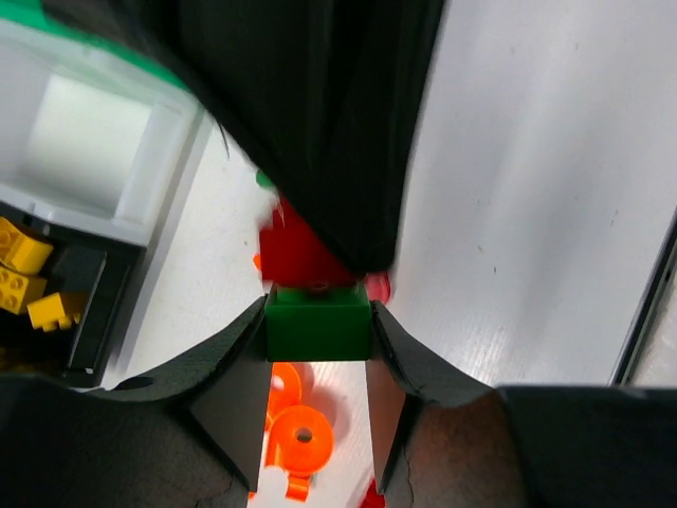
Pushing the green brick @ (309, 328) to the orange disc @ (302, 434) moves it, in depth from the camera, farther
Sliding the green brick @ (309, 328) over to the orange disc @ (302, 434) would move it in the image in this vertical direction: down.
